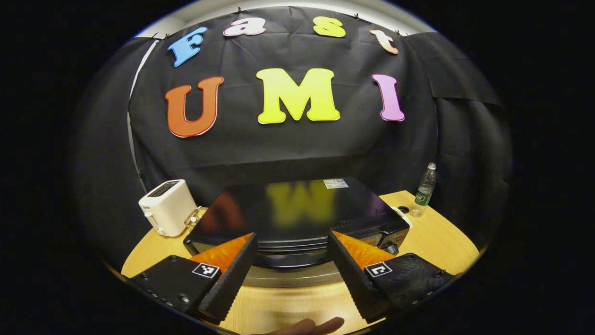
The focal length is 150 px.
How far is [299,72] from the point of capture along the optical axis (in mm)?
500

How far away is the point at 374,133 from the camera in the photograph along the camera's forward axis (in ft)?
1.893

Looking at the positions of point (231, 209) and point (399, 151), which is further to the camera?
point (399, 151)

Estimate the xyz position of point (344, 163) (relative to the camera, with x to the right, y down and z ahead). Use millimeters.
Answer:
(191, -18, 594)

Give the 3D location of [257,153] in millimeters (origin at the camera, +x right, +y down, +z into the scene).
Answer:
(-151, -61, 550)

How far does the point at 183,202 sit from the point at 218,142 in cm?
28.7

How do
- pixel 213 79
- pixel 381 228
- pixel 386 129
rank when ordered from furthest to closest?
pixel 386 129, pixel 213 79, pixel 381 228

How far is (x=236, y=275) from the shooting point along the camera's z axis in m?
0.070

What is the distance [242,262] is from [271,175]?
491mm

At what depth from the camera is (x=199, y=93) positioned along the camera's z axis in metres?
0.455

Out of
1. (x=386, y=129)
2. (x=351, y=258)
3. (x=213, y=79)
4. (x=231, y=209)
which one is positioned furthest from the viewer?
(x=386, y=129)

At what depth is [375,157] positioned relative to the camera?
608 millimetres

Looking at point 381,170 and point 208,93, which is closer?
point 208,93

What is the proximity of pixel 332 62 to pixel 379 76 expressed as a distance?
0.235 meters

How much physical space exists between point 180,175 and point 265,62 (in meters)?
0.661

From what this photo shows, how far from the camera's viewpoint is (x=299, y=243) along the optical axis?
14.8cm

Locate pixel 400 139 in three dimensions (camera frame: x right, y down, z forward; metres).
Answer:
(0.500, -0.156, 0.601)

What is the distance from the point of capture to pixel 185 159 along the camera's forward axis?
51.4 centimetres

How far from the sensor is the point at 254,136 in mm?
535

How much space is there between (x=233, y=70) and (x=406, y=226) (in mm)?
746

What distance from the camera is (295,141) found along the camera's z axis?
55.4 centimetres

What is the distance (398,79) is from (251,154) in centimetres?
84.3

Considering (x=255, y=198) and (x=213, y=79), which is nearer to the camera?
(x=255, y=198)
